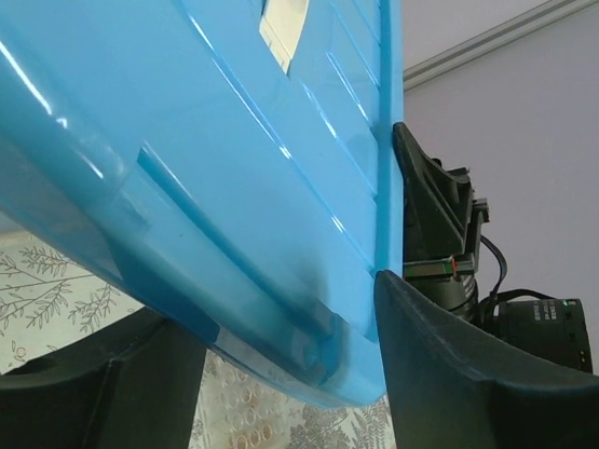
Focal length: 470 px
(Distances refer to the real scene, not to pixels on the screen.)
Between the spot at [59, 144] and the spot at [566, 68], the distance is 81.8 cm.
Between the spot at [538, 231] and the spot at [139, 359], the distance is 75.0 cm.
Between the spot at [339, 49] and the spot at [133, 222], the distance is 17.8 cm.
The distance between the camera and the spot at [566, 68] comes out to 71.7 cm.
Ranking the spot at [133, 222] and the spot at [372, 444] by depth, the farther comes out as the spot at [372, 444].
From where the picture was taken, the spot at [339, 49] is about 23.7 cm away.
